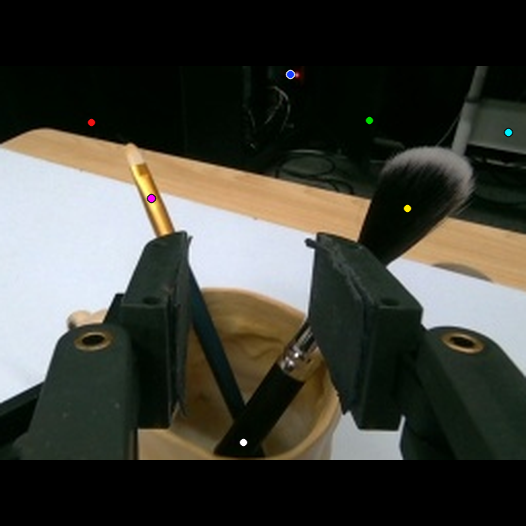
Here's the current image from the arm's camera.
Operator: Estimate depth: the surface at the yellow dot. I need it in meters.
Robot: 0.13
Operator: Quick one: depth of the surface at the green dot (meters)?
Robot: 1.69
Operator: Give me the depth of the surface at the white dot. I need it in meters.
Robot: 0.16
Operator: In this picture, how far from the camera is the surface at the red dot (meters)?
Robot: 1.43
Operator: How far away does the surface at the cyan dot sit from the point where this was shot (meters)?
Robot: 1.42
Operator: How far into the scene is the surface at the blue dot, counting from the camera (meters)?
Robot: 1.88
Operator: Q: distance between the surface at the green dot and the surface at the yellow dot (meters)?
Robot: 1.67
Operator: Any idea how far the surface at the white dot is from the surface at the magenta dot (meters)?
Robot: 0.09
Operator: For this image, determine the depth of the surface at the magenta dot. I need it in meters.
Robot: 0.16
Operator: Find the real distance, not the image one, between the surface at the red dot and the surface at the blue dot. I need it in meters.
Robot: 0.88
